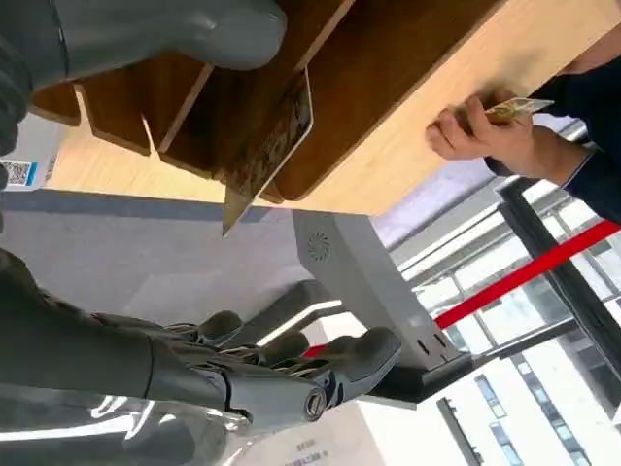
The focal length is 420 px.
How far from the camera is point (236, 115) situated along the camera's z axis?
17.5 cm

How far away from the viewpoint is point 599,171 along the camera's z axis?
2.272 feet

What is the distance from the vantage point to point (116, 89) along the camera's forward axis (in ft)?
0.58

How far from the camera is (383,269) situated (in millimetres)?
1406

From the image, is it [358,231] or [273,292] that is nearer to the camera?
[358,231]

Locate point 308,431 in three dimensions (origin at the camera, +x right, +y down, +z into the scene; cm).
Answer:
(-2.5, 191.2, 403.0)

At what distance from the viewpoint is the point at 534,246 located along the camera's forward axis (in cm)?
365.8

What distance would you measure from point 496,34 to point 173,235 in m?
2.01

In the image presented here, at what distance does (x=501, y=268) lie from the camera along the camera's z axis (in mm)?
4603

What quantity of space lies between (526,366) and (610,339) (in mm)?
1229

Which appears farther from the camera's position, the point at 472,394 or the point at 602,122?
the point at 472,394

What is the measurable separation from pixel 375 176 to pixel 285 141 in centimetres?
42.4

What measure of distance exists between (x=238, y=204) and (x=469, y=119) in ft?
1.36

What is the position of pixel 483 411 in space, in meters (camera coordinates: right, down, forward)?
(1.784, 1.846, 4.433)

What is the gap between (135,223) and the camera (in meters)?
1.94

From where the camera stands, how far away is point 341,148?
17.1 centimetres

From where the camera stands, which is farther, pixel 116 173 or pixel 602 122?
pixel 602 122

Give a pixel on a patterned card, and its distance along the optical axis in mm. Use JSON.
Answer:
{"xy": [269, 147], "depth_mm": 146}
